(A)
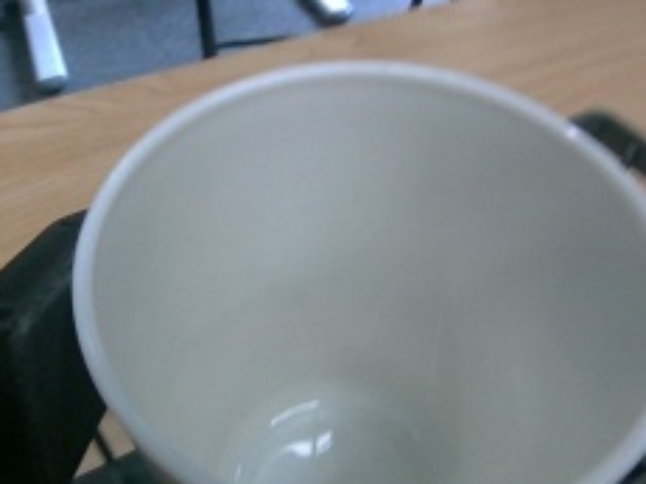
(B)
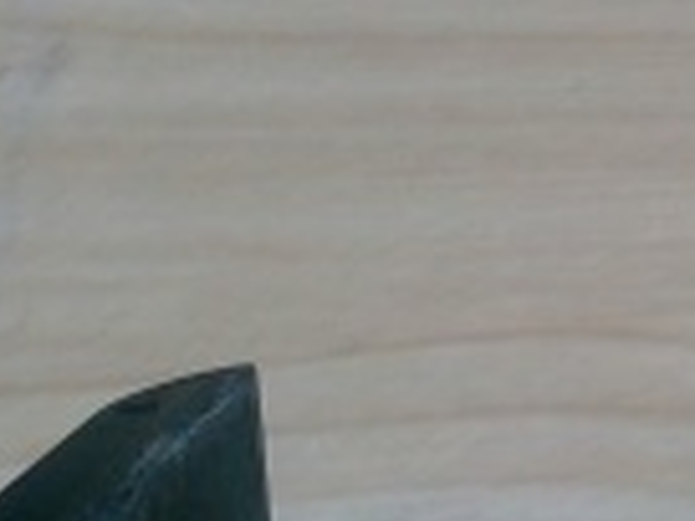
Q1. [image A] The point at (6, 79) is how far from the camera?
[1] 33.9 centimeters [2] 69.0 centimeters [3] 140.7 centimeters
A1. [3] 140.7 centimeters

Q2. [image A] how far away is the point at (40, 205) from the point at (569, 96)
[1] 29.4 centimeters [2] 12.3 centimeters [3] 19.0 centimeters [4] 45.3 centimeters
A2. [1] 29.4 centimeters

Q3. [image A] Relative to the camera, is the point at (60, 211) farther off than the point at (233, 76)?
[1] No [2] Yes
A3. [1] No

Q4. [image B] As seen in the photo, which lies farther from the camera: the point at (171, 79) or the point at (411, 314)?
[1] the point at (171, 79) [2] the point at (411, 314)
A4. [1] the point at (171, 79)

